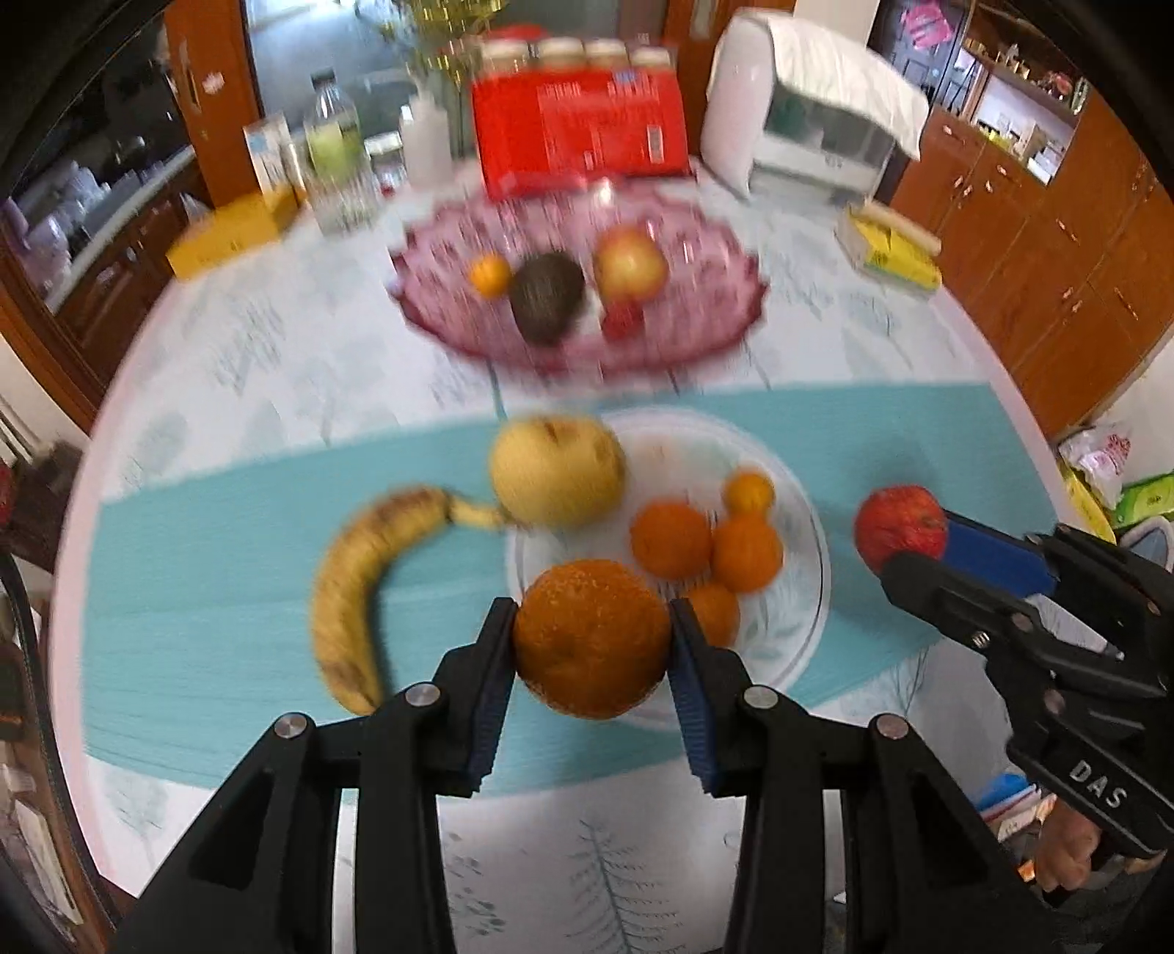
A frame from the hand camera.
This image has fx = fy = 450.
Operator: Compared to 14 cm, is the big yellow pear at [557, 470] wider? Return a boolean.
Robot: false
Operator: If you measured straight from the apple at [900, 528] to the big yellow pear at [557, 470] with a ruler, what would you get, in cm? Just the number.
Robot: 15.2
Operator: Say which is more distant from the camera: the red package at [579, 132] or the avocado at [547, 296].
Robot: red package
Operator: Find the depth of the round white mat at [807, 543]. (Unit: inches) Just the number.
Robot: 10.6
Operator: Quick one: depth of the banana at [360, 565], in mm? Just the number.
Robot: 214
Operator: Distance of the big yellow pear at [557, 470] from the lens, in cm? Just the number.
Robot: 21.6
